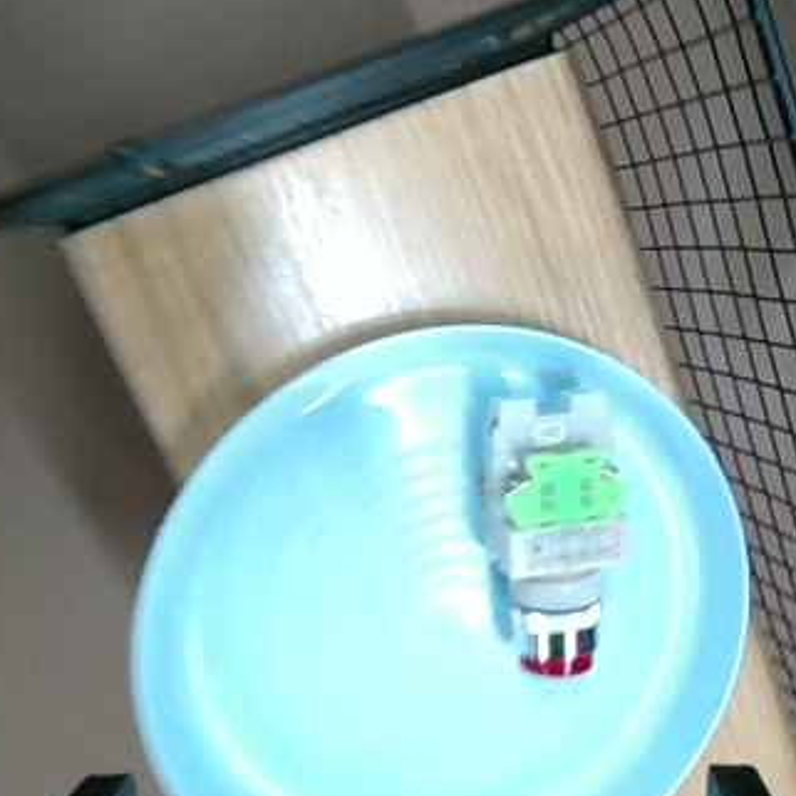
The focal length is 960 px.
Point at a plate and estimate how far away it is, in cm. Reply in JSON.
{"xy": [358, 745], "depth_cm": 29.5}
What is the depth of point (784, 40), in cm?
45.8
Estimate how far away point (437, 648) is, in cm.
29.5
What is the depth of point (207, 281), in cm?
26.2
